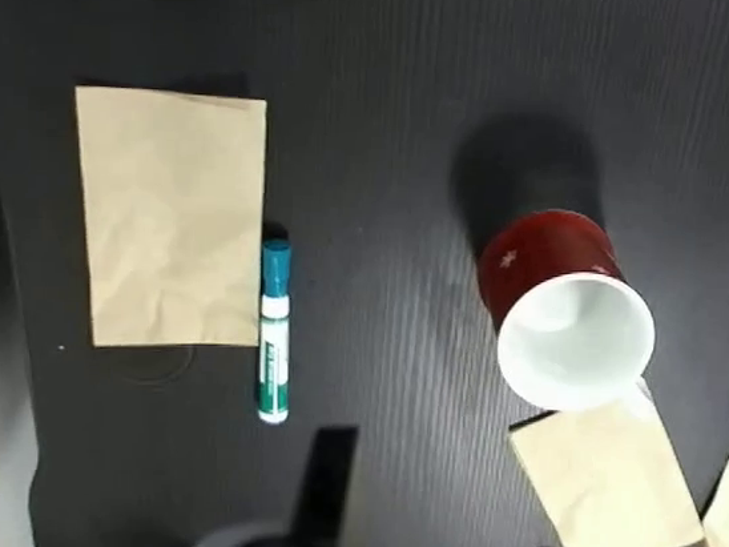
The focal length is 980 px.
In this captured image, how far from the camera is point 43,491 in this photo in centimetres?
72.2

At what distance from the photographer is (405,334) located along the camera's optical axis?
0.665 meters

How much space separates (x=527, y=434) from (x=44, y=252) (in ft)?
1.156

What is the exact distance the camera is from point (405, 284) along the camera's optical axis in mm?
647

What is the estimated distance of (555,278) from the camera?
1.802ft

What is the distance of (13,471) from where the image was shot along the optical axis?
3.304 feet

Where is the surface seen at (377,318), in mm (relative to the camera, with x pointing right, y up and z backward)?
(9, -31, -659)

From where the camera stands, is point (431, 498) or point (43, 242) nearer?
point (43, 242)

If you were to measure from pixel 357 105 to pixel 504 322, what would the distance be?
158 mm

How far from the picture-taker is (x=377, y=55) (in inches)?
22.92

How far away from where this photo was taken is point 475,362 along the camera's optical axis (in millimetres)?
676

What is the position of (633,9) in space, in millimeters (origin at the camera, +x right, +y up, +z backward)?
(157, 153, -573)

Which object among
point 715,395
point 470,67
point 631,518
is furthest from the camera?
point 631,518

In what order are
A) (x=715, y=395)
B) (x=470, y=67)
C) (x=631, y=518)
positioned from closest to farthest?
(x=470, y=67) < (x=715, y=395) < (x=631, y=518)

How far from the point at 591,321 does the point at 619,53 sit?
0.557 feet

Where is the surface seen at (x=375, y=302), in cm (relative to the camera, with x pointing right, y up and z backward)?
(0.8, -2.0, -65.3)

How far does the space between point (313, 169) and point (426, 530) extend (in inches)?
12.02

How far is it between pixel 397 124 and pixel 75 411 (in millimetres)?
302

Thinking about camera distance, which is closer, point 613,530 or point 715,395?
point 715,395

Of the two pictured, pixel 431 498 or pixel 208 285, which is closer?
pixel 208 285

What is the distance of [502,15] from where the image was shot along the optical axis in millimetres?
573

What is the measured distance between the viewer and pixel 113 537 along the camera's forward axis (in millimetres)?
744

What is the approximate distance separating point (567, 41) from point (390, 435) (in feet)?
0.982
